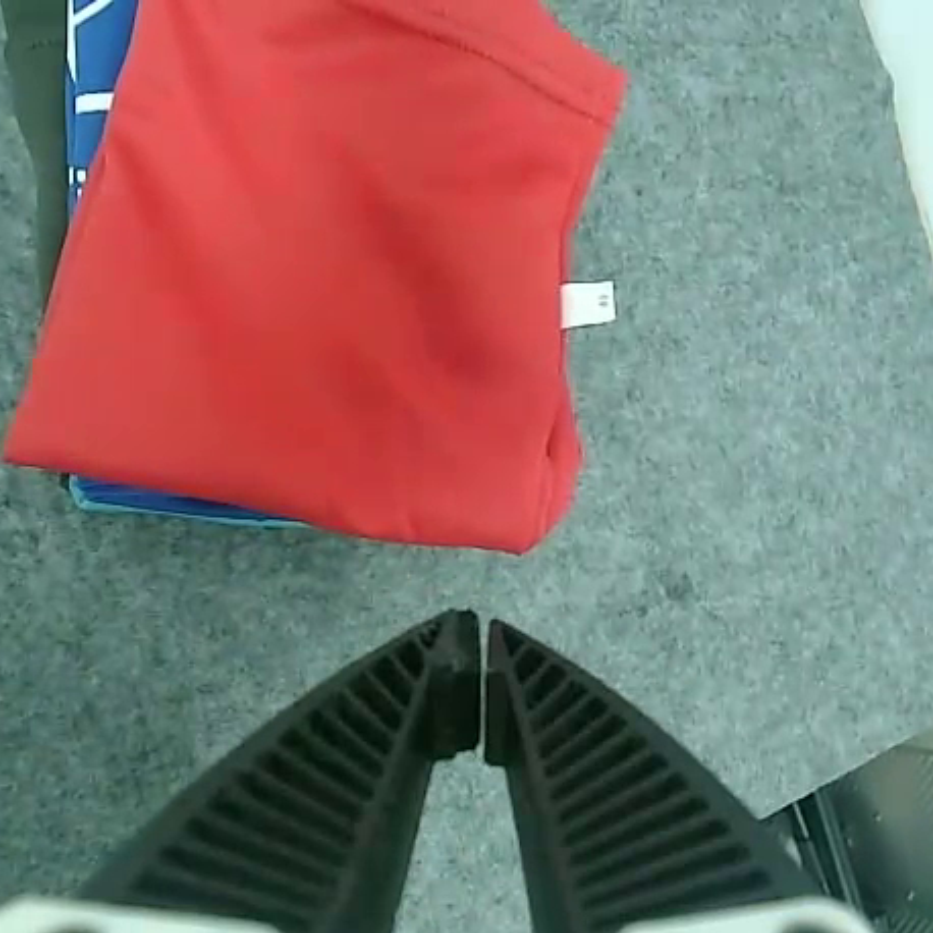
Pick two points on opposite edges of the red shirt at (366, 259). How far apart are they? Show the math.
Real size ≈ 13.5 cm
Opposite edges: (70, 224), (563, 283)
Size in pixels = sqrt((563 - 70)^2 + (283 - 224)^2) = 497 px
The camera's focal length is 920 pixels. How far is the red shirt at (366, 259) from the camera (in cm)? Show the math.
Distance = focal length * real size / size in pixels = 920 * 13.5 / 497 = 25.0 cm
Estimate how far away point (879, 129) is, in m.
0.46
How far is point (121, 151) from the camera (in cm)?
24.9
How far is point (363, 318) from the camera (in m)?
0.26
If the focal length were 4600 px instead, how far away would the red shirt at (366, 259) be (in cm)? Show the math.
Distance = focal length * real size / size in pixels = 4600 * 13.5 / 497 = 124.9 cm
